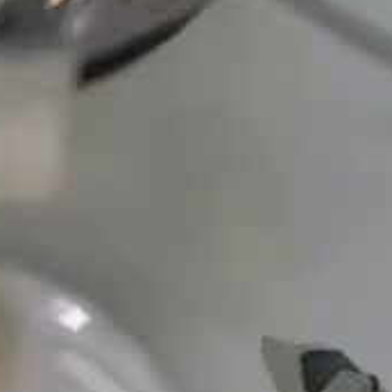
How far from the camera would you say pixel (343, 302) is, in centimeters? 48
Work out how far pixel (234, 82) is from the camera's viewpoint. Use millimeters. 468
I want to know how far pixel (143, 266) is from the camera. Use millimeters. 435
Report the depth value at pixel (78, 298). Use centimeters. 40
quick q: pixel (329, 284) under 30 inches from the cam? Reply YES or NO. YES
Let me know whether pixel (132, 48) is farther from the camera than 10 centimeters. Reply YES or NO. YES
